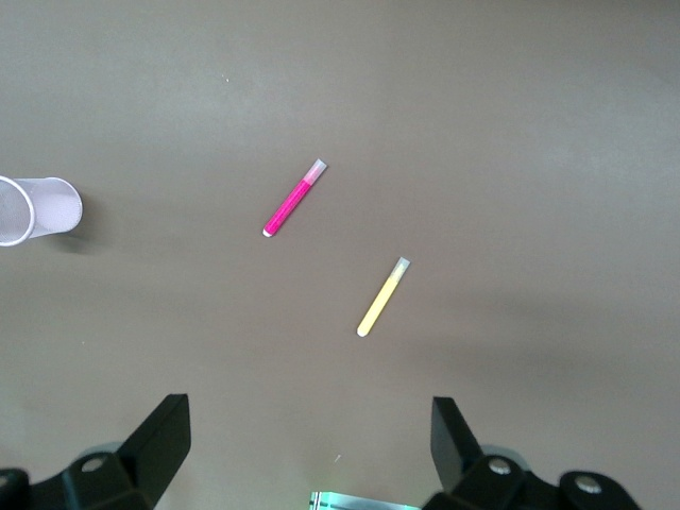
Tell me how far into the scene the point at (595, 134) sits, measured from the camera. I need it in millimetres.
around 539 mm
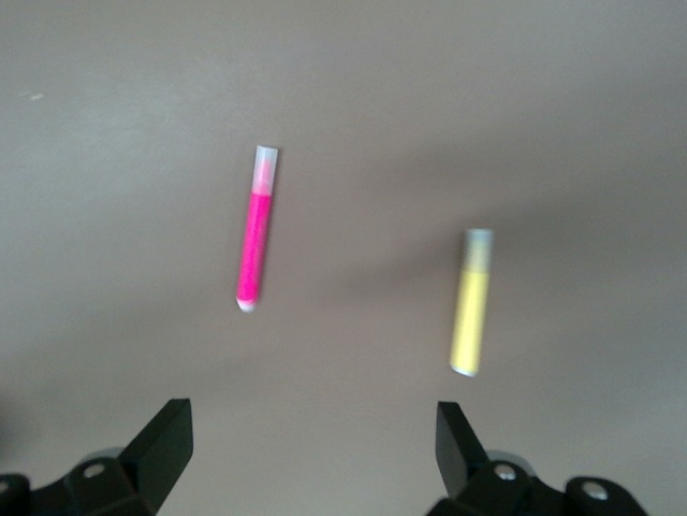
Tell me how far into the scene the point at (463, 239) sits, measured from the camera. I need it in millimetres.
around 344 mm
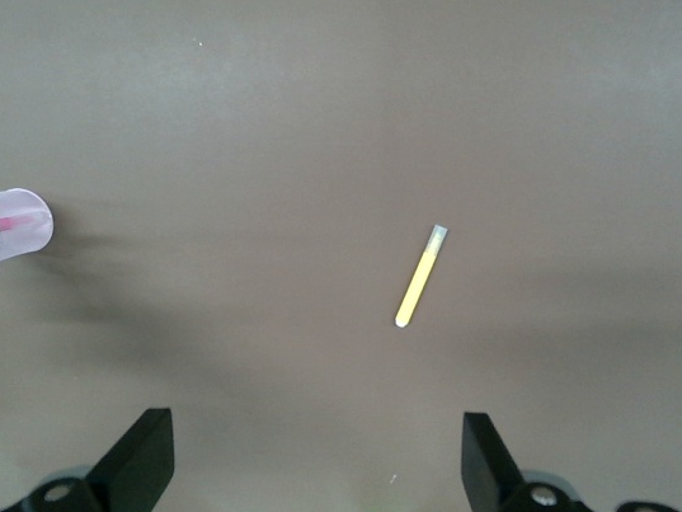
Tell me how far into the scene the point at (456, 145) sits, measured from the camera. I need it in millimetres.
around 556 mm
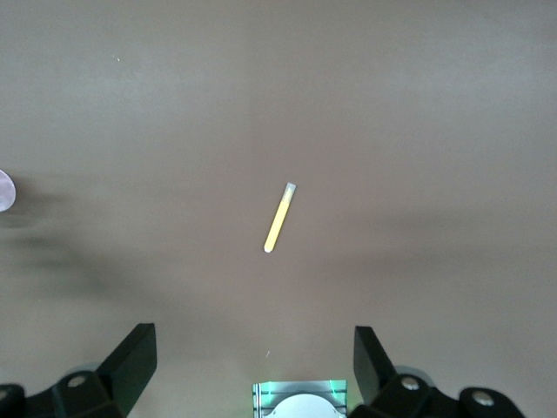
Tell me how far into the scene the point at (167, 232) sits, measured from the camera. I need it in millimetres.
around 612 mm
